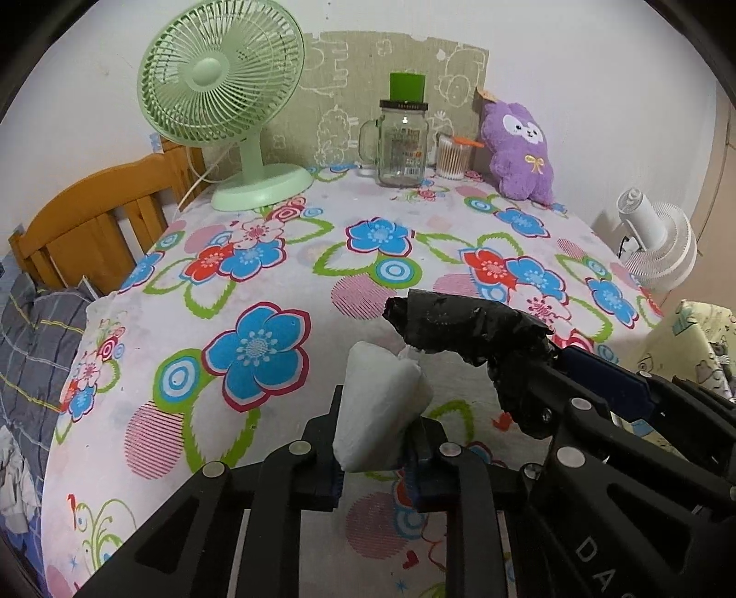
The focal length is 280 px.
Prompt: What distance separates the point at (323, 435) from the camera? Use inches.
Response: 3.4

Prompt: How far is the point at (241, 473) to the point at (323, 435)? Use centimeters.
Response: 3.0

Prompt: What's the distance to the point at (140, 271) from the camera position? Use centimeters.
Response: 26.2

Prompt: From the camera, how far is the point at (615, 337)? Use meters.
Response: 0.202

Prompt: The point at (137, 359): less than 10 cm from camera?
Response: No

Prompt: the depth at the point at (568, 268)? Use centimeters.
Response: 27.5

